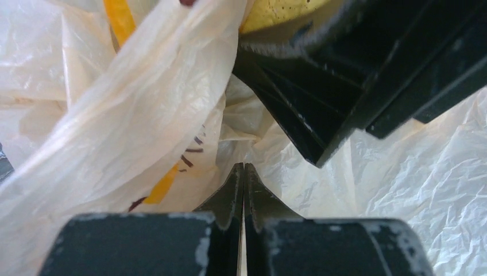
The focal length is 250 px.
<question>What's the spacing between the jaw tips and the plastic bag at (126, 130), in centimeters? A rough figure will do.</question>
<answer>roughly 7 cm</answer>
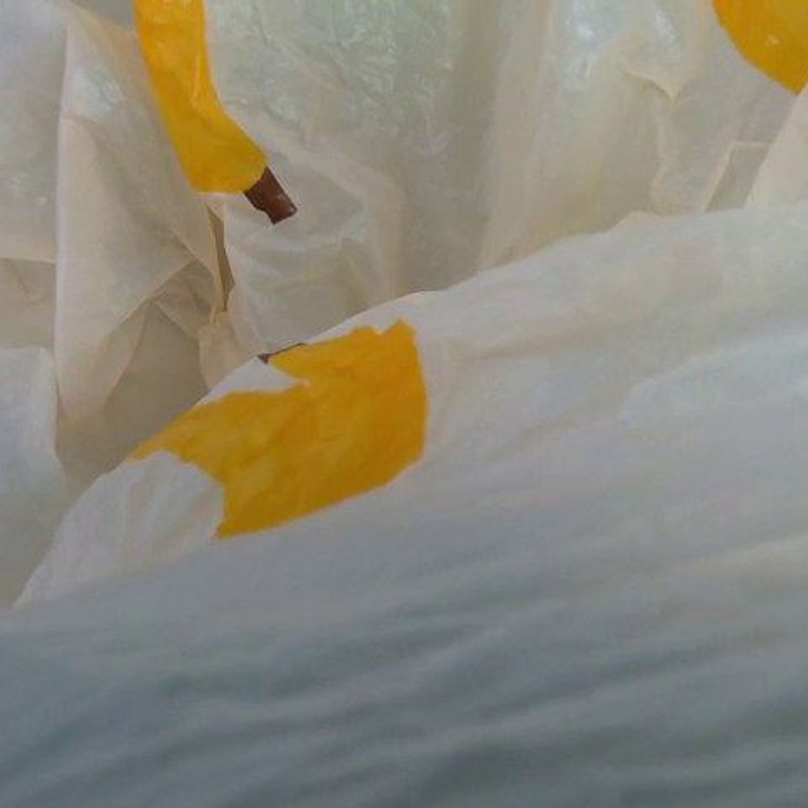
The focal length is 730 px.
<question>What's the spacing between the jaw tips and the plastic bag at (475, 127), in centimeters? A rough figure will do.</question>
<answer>roughly 7 cm</answer>
